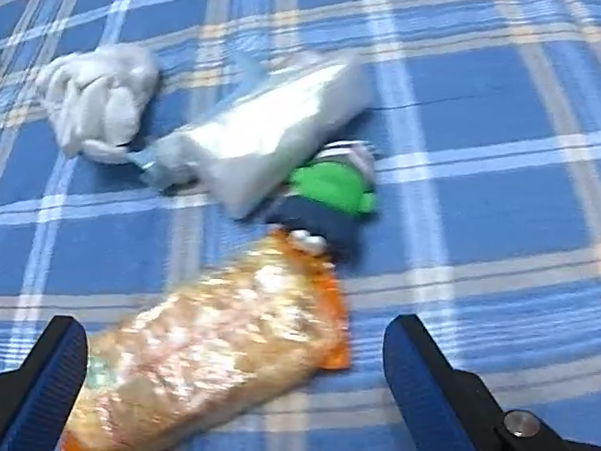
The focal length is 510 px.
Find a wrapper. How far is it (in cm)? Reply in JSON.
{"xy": [207, 361], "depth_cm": 13.8}
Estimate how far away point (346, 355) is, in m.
0.139
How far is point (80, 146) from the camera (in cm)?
19.2
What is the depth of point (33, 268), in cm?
20.1
